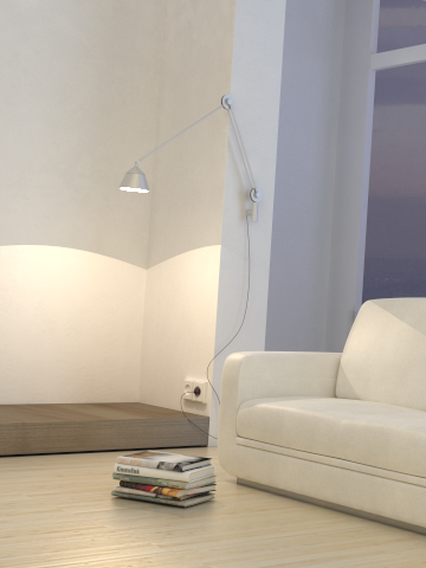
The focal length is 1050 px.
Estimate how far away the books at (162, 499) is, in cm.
410.5
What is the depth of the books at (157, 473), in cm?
410.7
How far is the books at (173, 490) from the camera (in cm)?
409.5
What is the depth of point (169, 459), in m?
4.098
